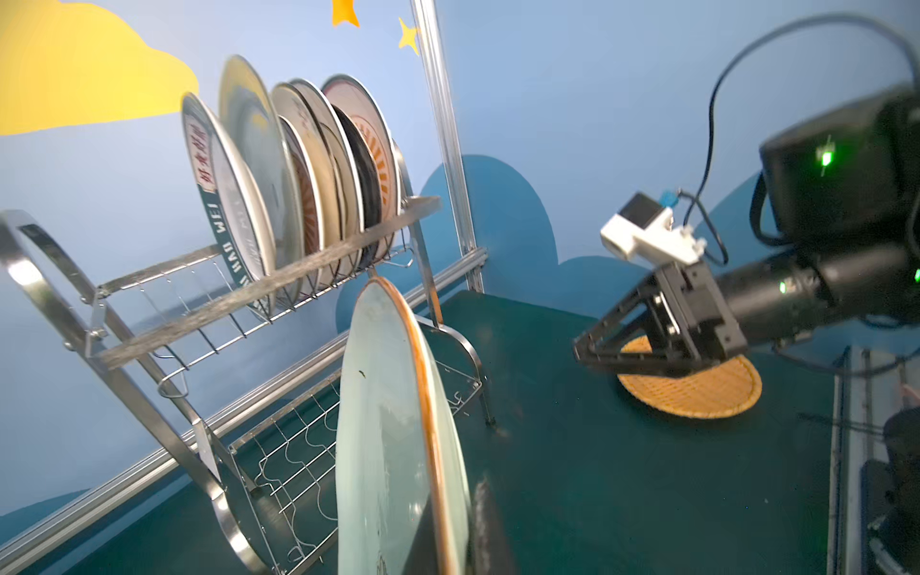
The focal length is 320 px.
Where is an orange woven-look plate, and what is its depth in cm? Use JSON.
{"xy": [720, 392], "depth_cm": 45.7}
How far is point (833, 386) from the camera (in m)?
0.444
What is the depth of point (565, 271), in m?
0.733
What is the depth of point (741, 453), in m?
0.392
